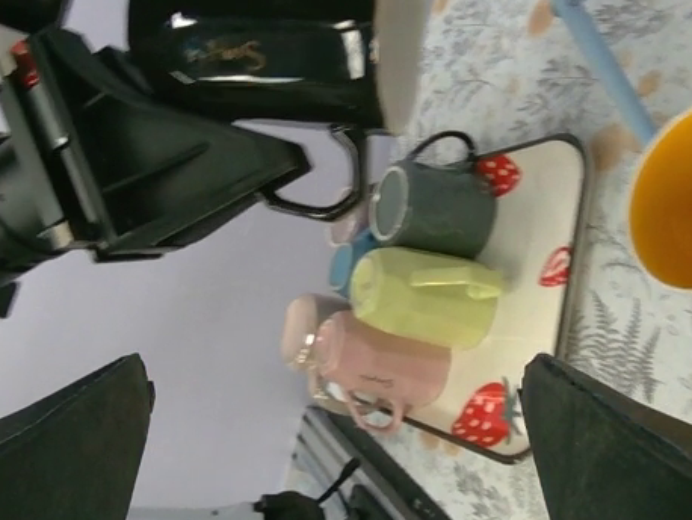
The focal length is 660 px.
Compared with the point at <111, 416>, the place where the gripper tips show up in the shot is higher.
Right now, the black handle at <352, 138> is 5.1 inches from the gripper tips.
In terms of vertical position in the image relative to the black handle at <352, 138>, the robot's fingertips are further down.
